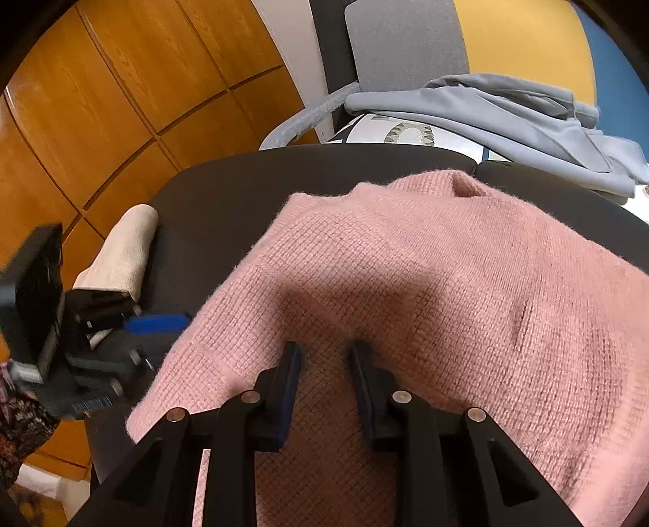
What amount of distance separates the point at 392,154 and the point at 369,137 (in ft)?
0.982

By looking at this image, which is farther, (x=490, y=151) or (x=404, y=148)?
(x=490, y=151)

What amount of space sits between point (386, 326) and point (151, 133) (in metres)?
0.992

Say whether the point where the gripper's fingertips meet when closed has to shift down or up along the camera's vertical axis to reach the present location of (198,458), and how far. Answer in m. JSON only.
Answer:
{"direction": "down", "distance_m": 0.020}

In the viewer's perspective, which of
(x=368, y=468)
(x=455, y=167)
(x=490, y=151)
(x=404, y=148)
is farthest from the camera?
(x=490, y=151)

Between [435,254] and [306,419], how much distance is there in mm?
98

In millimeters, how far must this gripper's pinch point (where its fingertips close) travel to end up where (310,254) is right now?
53

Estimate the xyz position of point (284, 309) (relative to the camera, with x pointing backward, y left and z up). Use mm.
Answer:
(-124, 19, -13)

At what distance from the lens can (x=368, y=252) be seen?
12.3 cm

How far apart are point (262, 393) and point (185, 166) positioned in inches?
39.11

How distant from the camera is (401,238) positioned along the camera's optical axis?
12.4 centimetres

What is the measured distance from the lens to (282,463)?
0.088 m

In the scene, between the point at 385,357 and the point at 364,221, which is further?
the point at 364,221

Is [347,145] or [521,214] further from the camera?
[347,145]

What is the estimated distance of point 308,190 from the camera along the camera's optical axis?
0.840ft

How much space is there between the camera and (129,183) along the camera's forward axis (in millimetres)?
620

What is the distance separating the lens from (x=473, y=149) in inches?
14.21

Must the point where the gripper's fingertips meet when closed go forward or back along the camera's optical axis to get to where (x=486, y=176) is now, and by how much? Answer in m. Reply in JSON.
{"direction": "forward", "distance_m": 0.052}

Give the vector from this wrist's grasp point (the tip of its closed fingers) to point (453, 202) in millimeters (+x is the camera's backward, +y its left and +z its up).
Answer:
(-3, -78, 86)

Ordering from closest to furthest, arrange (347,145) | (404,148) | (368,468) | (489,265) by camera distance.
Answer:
(368,468) < (489,265) < (404,148) < (347,145)

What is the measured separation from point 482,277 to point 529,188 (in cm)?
15.0

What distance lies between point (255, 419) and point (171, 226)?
41.1 cm

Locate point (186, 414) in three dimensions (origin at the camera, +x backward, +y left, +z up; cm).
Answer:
(-6.5, 4.5, -4.3)

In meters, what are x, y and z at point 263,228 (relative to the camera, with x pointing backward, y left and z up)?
(-0.245, 0.062, 0.057)

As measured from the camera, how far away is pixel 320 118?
568 mm

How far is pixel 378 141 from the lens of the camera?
1.534ft

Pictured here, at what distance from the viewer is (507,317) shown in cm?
8.4
